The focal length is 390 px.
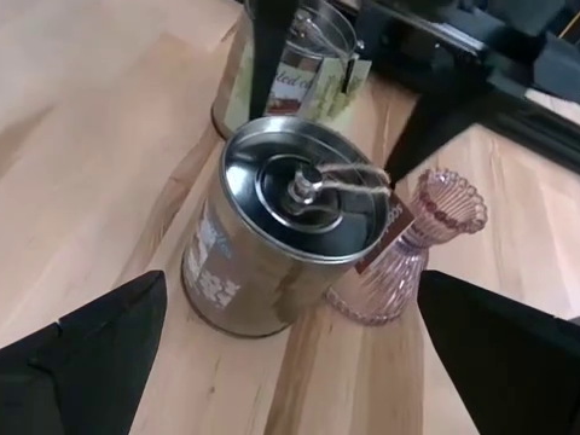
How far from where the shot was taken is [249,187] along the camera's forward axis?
0.157 m

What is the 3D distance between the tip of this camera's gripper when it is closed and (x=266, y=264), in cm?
5.0

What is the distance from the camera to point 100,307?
0.077 metres

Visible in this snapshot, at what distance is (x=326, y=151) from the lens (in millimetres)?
184

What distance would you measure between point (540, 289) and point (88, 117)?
366 mm

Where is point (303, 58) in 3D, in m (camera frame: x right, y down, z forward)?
(0.008, -0.093, 0.229)

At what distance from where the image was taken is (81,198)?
0.219 metres

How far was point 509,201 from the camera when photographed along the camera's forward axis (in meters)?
0.384

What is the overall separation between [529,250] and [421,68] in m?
0.214

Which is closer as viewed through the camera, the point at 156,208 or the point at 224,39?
the point at 156,208

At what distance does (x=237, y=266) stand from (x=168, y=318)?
6.2cm

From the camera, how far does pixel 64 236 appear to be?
0.203 meters

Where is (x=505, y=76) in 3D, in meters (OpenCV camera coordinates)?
(0.099, -0.065, 0.186)

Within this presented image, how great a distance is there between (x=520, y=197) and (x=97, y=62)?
397 millimetres

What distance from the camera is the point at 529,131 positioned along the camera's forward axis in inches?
18.04

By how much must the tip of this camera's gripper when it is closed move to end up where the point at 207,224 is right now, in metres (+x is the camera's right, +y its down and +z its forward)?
(-0.040, -0.016, 0.062)

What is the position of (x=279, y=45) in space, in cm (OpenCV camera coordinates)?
(-0.5, -7.9, 17.9)

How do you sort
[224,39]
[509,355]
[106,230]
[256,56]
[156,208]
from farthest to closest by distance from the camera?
[224,39], [156,208], [106,230], [256,56], [509,355]

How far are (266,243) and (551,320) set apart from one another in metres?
0.094

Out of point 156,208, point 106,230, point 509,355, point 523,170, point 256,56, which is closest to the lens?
point 509,355

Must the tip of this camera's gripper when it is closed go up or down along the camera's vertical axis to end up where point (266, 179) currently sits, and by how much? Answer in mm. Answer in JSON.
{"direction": "up", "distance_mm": 35}

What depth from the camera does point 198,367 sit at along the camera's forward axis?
192 mm

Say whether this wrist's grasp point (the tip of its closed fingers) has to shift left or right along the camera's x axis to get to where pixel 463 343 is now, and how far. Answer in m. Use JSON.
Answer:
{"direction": "right", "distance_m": 0.035}

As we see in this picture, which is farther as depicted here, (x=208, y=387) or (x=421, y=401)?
(x=421, y=401)

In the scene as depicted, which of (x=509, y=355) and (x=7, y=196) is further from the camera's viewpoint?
(x=7, y=196)

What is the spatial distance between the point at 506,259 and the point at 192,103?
284mm

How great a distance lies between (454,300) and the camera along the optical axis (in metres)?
0.092
